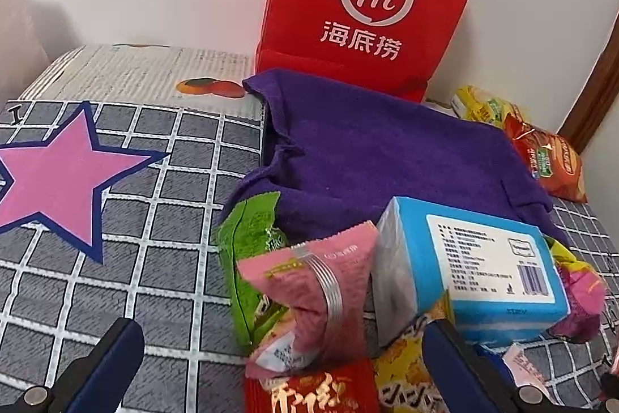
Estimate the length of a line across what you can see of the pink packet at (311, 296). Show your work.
True span ~ 6.5 cm
Edge pixels: (306, 242), (317, 362)
Apparent span = sqrt((317 - 306)**2 + (362 - 242)**2) = 121 px
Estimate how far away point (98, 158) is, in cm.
27.1
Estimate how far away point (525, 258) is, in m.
0.22
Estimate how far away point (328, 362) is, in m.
0.18
